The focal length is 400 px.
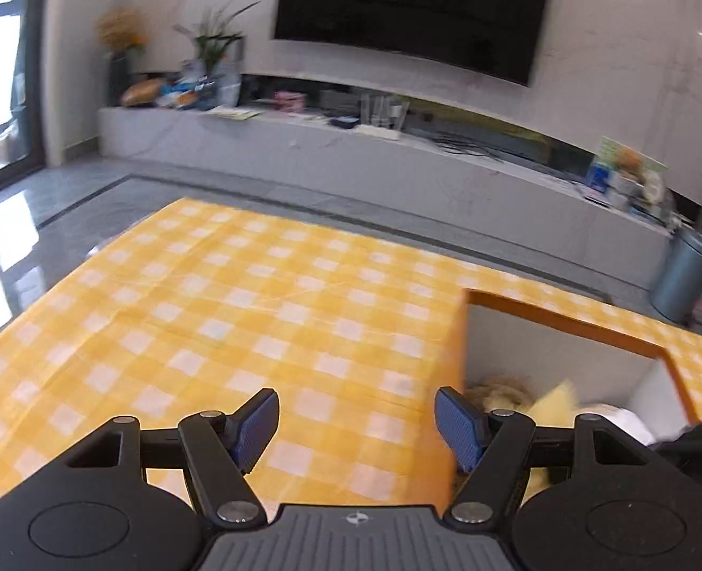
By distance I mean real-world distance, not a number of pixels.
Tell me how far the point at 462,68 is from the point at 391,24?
0.364m

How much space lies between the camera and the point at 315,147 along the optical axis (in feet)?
5.388

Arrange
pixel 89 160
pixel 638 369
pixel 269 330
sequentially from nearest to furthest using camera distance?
pixel 638 369
pixel 269 330
pixel 89 160

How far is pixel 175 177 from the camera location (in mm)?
1721

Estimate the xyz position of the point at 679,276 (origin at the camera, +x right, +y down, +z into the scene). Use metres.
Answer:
(1.403, -0.056, 1.279)

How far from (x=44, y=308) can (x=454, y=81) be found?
1.720m

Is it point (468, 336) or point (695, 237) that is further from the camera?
point (695, 237)

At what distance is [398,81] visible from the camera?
64.02 inches

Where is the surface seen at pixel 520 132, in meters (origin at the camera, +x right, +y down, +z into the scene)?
(0.768, -0.704, 1.612)

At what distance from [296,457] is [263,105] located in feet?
6.239

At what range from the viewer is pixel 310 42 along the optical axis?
1.614m

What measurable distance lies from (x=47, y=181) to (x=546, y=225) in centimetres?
247.2

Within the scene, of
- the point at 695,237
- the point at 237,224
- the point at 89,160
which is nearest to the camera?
the point at 237,224

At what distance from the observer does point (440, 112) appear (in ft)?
5.454

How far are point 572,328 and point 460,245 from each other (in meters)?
1.269

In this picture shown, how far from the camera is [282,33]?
1531 mm

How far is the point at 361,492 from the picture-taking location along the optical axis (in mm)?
261

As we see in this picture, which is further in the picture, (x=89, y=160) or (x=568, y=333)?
(x=89, y=160)

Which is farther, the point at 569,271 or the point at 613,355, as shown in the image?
the point at 569,271

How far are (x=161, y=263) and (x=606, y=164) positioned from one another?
72.33 inches

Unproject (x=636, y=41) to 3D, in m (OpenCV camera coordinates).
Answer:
(1.260, -1.107, 1.180)

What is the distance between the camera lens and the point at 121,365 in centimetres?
31.9

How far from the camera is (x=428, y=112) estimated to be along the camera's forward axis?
167.4 cm
